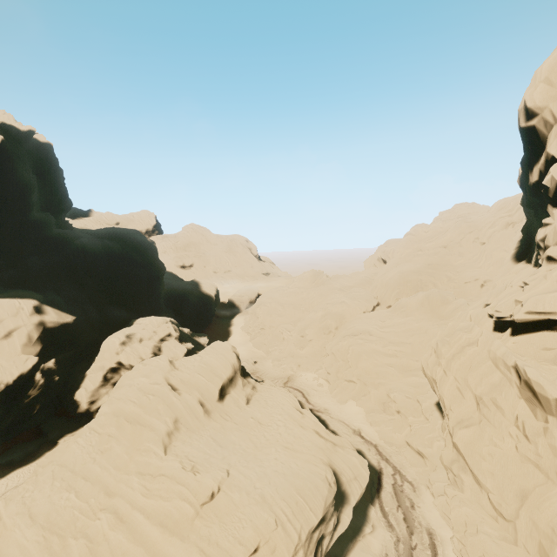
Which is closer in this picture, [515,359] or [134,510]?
[515,359]

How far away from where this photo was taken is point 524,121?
15.2 m

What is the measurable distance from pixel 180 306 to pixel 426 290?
5550cm

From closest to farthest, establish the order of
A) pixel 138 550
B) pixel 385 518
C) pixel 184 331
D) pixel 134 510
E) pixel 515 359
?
pixel 515 359
pixel 138 550
pixel 134 510
pixel 385 518
pixel 184 331

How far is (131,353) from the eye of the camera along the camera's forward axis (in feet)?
129

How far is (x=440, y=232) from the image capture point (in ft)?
169

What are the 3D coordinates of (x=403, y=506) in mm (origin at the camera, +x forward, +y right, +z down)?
(24438, 10959, 20046)

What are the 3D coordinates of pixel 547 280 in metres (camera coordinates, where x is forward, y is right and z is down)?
(15.02, 14.52, 0.12)

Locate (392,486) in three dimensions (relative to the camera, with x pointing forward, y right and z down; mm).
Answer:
(26203, 10686, 19530)

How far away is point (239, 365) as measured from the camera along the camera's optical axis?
32625 mm

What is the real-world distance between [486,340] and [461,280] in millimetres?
31690

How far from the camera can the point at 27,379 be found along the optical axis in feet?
112

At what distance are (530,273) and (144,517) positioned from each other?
90.7ft

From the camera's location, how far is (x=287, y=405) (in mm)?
29000

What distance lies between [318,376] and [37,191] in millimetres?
58802

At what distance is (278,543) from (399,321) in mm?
30230

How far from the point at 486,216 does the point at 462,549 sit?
47.0 metres

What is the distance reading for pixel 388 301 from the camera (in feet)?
156

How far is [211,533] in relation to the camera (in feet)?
53.1

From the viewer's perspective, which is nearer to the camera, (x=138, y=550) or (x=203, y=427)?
(x=138, y=550)

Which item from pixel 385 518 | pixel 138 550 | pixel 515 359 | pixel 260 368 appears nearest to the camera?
pixel 515 359

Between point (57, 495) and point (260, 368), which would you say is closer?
point (57, 495)

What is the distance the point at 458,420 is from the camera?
1673cm
